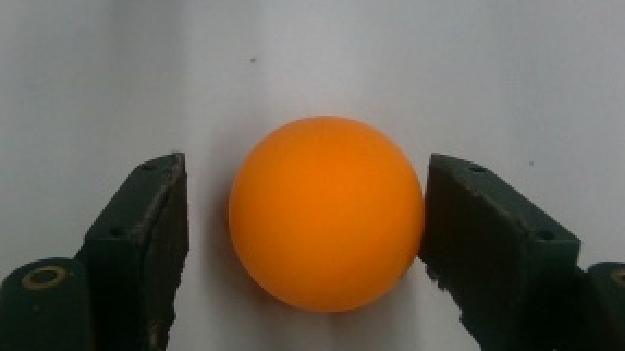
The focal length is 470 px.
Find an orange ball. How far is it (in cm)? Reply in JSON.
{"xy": [327, 214], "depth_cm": 8.7}
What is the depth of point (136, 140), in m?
0.12
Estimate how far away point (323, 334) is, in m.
0.11
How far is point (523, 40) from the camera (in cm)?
13.0
